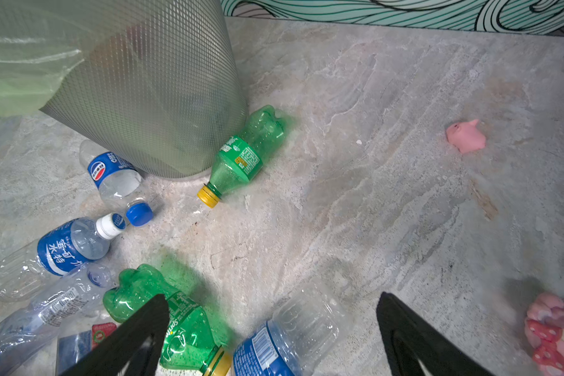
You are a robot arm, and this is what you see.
If the green bottle seen at x=249, y=148 tows the white-capped bottle seen at x=78, y=243 behind it, which way is the pair heading in the image, right or left?
Answer:
Right.
If you sort the green bottle seen at x=249, y=148 and the white-capped bottle seen at x=78, y=243 by x ascending, which is at index 0, the white-capped bottle seen at x=78, y=243 or the green bottle seen at x=249, y=148?
Answer:
The white-capped bottle.
Suppose the image is mirrored top-to-bottom; is the white-capped bottle seen at x=78, y=243 then positioned lower in it than the green bottle seen at x=249, y=148?
Answer:
No.
